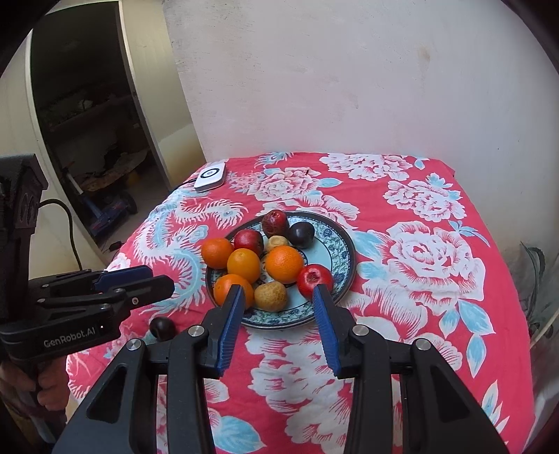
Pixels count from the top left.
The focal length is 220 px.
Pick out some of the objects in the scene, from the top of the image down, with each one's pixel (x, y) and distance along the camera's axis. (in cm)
white electronic device: [212, 176]; 39.4 cm
dark purple plum: [300, 234]; 21.4 cm
brown potato: [274, 241]; 21.1 cm
patterned ceramic plate: [332, 248]; 21.4 cm
orange fruit: [216, 252]; 19.8 cm
orange fruit: [244, 262]; 18.5 cm
orange fruit: [283, 264]; 17.7 cm
orange fruit: [221, 288]; 16.2 cm
brown potato: [272, 296]; 16.1 cm

